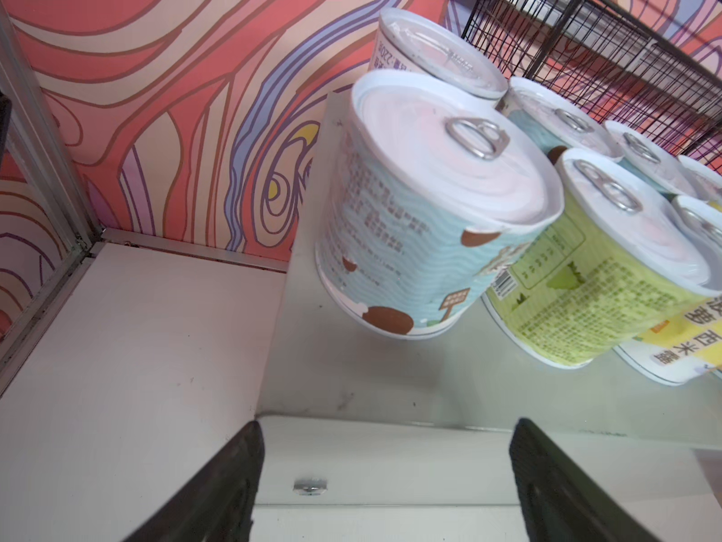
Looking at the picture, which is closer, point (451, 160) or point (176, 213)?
point (451, 160)

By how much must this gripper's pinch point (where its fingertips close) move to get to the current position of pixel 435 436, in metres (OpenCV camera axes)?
(0.020, 0.009, 0.019)

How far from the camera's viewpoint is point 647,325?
11.0 centimetres

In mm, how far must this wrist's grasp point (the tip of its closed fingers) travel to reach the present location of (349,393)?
18

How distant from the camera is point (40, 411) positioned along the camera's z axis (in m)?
0.36

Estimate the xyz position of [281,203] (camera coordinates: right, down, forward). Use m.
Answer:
(-0.123, -0.102, 0.497)

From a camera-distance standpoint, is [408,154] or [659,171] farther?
[659,171]

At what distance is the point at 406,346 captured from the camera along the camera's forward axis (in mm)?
118

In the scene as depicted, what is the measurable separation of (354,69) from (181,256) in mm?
379

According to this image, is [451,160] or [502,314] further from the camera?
[502,314]

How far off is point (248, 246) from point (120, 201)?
18.7 centimetres

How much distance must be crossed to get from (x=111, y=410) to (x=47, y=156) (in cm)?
30.7

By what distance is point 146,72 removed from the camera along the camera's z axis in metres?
0.37

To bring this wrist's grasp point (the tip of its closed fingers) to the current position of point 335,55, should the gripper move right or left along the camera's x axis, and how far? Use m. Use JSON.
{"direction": "left", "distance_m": 0.036}

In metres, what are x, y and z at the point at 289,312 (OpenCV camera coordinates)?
(-0.026, 0.014, 0.114)

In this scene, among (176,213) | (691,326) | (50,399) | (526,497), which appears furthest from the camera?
(176,213)

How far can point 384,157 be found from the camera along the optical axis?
79mm

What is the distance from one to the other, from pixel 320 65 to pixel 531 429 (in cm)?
39.5

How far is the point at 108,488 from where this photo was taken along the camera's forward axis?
1.122 ft

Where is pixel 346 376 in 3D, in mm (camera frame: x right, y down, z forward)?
(-4, 34, 106)

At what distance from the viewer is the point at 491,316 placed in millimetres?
141

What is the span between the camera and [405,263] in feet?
0.30

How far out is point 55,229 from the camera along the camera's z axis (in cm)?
48.4

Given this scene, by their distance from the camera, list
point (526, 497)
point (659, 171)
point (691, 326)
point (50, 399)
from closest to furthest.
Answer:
point (526, 497)
point (691, 326)
point (659, 171)
point (50, 399)

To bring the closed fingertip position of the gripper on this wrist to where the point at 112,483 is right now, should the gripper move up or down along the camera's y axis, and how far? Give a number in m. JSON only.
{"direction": "down", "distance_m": 0.157}

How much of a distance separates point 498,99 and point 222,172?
411 mm

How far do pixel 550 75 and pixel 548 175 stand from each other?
0.36 meters
